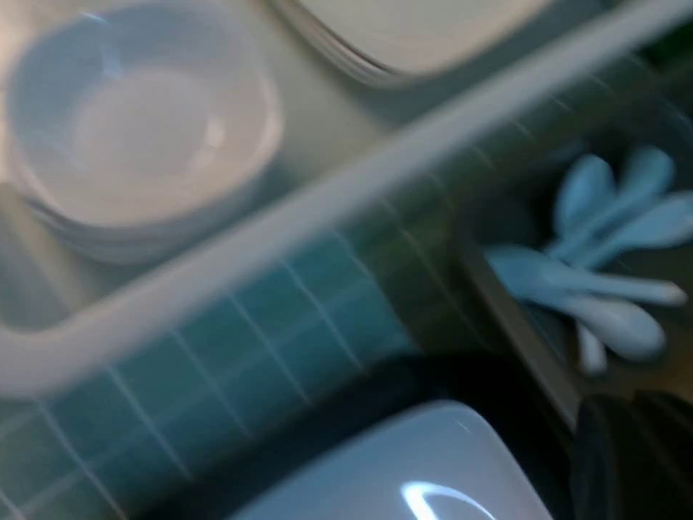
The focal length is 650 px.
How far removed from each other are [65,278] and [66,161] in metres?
0.081

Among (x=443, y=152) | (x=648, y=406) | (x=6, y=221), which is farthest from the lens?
(x=6, y=221)

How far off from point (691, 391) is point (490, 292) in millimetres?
197

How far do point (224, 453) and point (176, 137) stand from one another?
7.04 inches

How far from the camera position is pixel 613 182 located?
0.444m

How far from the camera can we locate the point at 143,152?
0.349 meters

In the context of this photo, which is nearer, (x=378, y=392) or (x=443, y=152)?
(x=443, y=152)

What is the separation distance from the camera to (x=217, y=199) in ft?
1.083

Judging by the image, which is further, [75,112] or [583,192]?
[583,192]

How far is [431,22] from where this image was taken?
1.352 feet

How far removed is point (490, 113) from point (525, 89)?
0.074 ft

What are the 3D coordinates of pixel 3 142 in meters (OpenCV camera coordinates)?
(-0.158, -0.054, 0.316)

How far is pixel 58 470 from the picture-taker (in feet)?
1.192

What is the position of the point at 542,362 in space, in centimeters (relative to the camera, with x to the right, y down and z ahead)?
(10.3, 5.4, 33.7)

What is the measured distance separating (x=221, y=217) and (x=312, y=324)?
104 millimetres

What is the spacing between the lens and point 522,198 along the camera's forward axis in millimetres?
405

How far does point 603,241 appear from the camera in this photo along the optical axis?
43.5 centimetres

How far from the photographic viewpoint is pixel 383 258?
42.7cm

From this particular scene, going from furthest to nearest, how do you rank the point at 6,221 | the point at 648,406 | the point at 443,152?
the point at 6,221 > the point at 443,152 > the point at 648,406

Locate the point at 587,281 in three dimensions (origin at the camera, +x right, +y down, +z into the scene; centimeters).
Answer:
(15.8, 1.4, 42.1)

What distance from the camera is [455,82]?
18.00 inches

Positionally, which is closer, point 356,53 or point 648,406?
point 648,406

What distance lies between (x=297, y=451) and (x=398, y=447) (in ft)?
0.199
